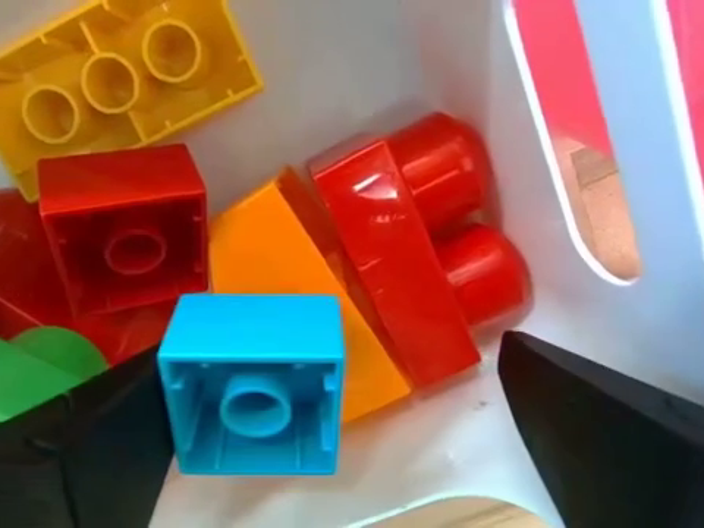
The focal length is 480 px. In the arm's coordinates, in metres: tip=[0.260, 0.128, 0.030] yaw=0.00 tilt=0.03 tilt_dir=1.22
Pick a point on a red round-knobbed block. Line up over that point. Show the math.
Red round-knobbed block: at (421, 233)
Spot straight below the gripper: (347, 337)
Error right in the picture ≈ 0.017 m
Error up in the picture ≈ 0.025 m
Picture right, in the arm's axes = (cos(yaw), sin(yaw)) = (cos(0.00), sin(0.00)) = (1.000, 0.000)
Picture up, in the arm's axes = (-sin(yaw), cos(yaw)) = (0.000, 1.000)
Move = error right · picture right + error up · picture up = 0.017 · (1.000, 0.000) + 0.025 · (0.000, 1.000) = (0.017, 0.025) m
Goal = tip + move = (0.260, 0.128) + (0.017, 0.025) = (0.277, 0.153) m
Length of the move = √(0.017² + 0.025²) = 0.030 m
Lined up before moving (within 0.02 m)? 0.030 ≥ 0.02, so no
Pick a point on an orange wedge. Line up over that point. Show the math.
Orange wedge: at (273, 253)
Spot straight below the gripper: (347, 337)
Error right in the picture ≈ -0.018 m
Error up in the picture ≈ 0.021 m
Picture right, in the arm's axes = (cos(yaw), sin(yaw)) = (cos(0.00), sin(0.00)) = (1.000, 0.000)
Picture up, in the arm's axes = (-sin(yaw), cos(yaw)) = (0.000, 1.000)
Move = error right · picture right + error up · picture up = -0.018 · (1.000, 0.000) + 0.021 · (0.000, 1.000) = (-0.018, 0.021) m
Goal = tip + move = (0.260, 0.128) + (-0.018, 0.021) = (0.242, 0.149) m
Length of the move = √((-0.018)² + 0.021²) = 0.028 m
Lined up before moving (within 0.02 m)? 0.028 ≥ 0.02, so no
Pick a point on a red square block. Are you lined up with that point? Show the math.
Red square block: at (121, 228)
Spot straight below the gripper: (347, 337)
Error right in the picture ≈ -0.050 m
Error up in the picture ≈ 0.028 m
Picture right, in the arm's axes = (cos(yaw), sin(yaw)) = (cos(0.00), sin(0.00)) = (1.000, 0.000)
Picture up, in the arm's axes = (-sin(yaw), cos(yaw)) = (0.000, 1.000)
Move = error right · picture right + error up · picture up = -0.050 · (1.000, 0.000) + 0.028 · (0.000, 1.000) = (-0.050, 0.028) m
Goal = tip + move = (0.260, 0.128) + (-0.050, 0.028) = (0.210, 0.156) m
Length of the move = √((-0.050)² + 0.028²) = 0.057 m
Lined up (within 0.02 m)? 0.057 ≥ 0.02, so no
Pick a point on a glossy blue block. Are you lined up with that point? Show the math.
Glossy blue block: at (254, 385)
Spot straight below the gripper: (347, 337)
Error right in the picture ≈ -0.020 m
Error up in the picture ≈ 0.004 m
Picture right, in the arm's axes = (cos(yaw), sin(yaw)) = (cos(0.00), sin(0.00)) = (1.000, 0.000)
Picture up, in the arm's axes = (-sin(yaw), cos(yaw)) = (0.000, 1.000)
Move = error right · picture right + error up · picture up = -0.020 · (1.000, 0.000) + 0.004 · (0.000, 1.000) = (-0.020, 0.004) m
Goal = tip + move = (0.260, 0.128) + (-0.020, 0.004) = (0.240, 0.132) m
Length of the move = √((-0.020)² + 0.004²) = 0.02040 m
Lined up (within 0.02 m)? 0.02040 ≥ 0.02, so no
